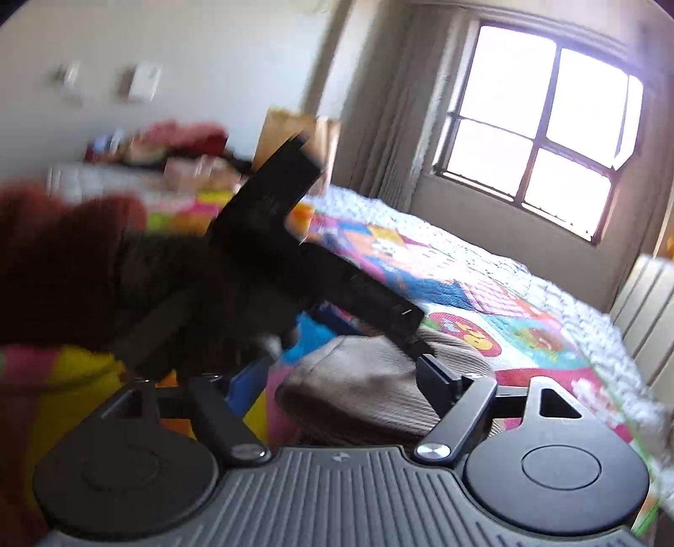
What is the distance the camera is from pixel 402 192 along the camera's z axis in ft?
7.239

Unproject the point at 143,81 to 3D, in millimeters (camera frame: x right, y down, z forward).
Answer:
(-890, -922, 983)

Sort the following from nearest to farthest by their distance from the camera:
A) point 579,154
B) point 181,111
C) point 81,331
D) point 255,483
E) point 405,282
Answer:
point 255,483
point 81,331
point 405,282
point 181,111
point 579,154

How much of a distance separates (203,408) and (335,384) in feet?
0.421

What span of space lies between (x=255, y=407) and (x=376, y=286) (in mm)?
142

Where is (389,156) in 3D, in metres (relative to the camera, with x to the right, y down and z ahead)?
(0.370, -0.980, 2.228)

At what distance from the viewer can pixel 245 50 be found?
1264mm

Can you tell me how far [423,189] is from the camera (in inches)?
87.13

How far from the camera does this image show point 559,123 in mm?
1601

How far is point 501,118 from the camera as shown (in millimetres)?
1857

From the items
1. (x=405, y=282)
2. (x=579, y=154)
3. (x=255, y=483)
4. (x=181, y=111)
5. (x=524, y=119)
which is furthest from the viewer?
(x=524, y=119)

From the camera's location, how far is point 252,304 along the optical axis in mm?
197

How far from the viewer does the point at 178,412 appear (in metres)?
0.074

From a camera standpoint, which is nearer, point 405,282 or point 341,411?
point 341,411

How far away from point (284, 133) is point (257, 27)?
2.713ft

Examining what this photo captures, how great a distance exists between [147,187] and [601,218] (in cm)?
239.3

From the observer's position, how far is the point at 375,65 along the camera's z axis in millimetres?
1946

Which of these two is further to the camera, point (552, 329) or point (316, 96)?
point (316, 96)

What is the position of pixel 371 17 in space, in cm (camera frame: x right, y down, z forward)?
(22.0, -190.5, 160.8)

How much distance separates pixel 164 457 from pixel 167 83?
1.618m

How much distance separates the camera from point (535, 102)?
5.476 ft

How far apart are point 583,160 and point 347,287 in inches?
90.15

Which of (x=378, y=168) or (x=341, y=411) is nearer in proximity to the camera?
(x=341, y=411)
